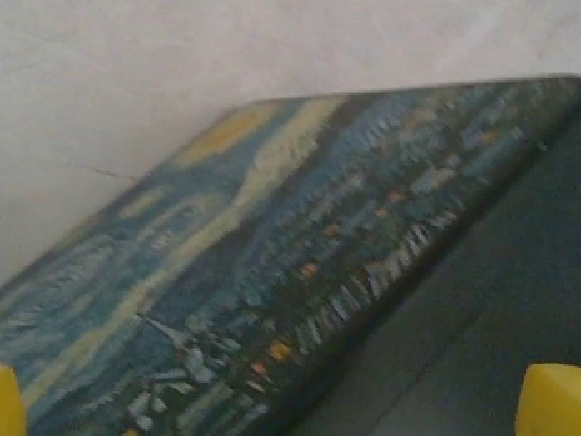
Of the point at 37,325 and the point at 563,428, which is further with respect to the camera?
the point at 37,325

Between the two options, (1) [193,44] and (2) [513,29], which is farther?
(2) [513,29]

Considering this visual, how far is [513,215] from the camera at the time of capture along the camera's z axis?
136 mm

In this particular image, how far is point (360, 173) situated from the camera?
0.166 meters

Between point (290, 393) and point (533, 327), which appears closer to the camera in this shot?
point (290, 393)

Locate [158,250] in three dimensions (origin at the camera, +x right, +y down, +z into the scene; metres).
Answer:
(-0.039, 0.009, 0.193)

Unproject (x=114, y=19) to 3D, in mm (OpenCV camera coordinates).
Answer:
(-73, -83, 263)

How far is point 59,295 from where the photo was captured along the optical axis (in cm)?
20.6

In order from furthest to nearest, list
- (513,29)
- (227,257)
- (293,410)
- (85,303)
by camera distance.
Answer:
(513,29), (85,303), (227,257), (293,410)

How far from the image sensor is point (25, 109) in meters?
0.250

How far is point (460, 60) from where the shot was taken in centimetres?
36.0

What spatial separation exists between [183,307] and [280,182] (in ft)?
0.170

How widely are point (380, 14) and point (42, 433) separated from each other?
26.1 cm

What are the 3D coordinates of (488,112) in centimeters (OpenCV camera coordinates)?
(4.8, -2.6, 15.8)

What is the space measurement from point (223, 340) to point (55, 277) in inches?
4.36

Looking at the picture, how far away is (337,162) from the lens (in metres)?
0.180

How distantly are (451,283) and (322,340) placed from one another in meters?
0.028

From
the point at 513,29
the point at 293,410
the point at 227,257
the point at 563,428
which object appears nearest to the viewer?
the point at 563,428

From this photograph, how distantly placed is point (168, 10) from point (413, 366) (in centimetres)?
20.4

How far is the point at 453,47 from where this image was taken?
1.173 feet

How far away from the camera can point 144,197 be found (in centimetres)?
24.8

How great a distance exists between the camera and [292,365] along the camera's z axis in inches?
4.65

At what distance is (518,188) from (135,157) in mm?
179
